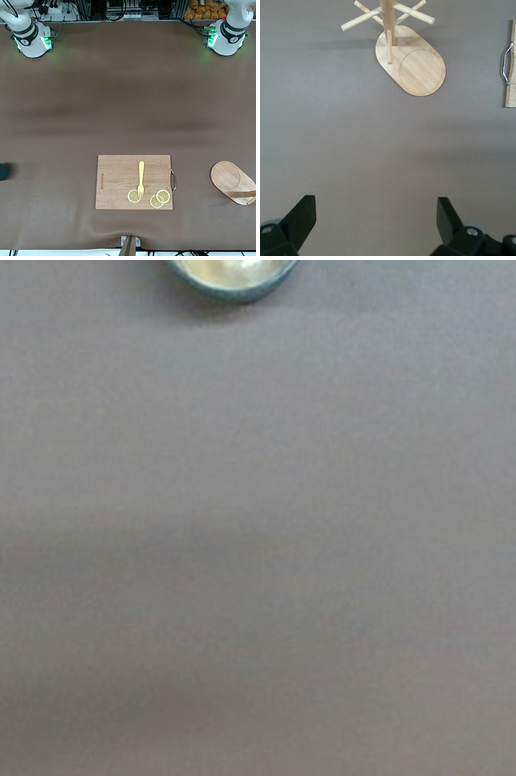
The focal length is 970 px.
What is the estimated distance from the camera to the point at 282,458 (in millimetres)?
622

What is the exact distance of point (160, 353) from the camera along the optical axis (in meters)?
0.616

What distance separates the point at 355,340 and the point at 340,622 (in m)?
0.180

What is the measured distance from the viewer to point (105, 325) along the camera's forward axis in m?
0.614

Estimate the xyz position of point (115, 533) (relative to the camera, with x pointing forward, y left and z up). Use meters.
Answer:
(0.629, 0.092, -0.010)

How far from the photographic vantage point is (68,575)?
63.2cm

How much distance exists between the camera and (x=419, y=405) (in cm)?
61.7

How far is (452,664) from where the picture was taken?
63.6cm

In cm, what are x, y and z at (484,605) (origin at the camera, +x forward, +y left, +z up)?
(63.1, -14.9, -5.8)

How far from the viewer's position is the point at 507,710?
2.099 feet

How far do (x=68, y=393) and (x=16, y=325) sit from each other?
5.2 centimetres

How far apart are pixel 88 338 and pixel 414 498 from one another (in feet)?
0.751

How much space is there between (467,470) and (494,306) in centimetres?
10.2

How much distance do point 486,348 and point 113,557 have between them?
0.272m

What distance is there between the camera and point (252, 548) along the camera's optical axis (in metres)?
0.629

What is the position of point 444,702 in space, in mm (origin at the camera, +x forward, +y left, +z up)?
(639, -126, -124)

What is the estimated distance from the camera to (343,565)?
0.629 metres

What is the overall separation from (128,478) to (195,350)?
0.297 feet
